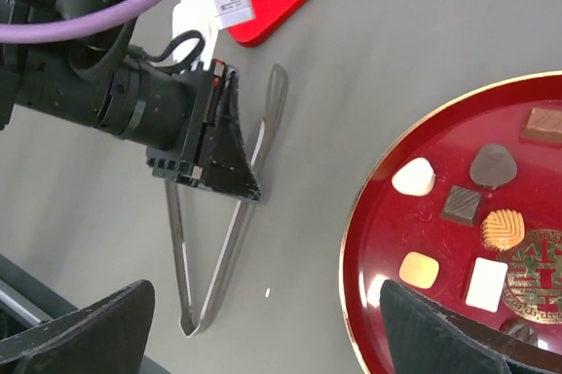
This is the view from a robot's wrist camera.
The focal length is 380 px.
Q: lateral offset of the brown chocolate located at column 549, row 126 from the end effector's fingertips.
right by 21.3 cm
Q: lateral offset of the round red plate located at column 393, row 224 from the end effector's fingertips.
right by 10.6 cm
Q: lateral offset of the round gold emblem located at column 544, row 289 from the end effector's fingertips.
right by 20.5 cm
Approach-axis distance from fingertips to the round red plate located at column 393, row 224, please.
13.9 cm
